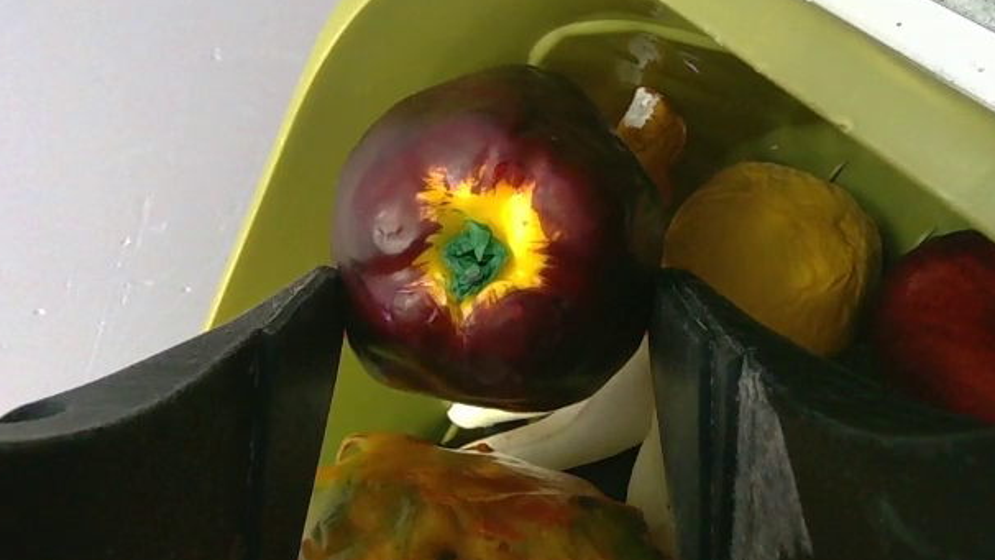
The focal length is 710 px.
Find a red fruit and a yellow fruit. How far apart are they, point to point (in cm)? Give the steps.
Red fruit: at (496, 224), depth ~ 11.6 cm
Yellow fruit: at (772, 235), depth ~ 17.3 cm
Difference in the image plane ~ 6.4 cm
Depth difference = 17.3 - 11.6 = 5.7 cm
Total distance = sqrt(difference in the image plane**2 + depth difference**2) = sqrt(6.4**2 + 5.7**2) = 8.6 cm
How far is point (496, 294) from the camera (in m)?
0.114
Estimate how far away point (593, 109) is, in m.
0.137
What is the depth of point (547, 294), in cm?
11.4
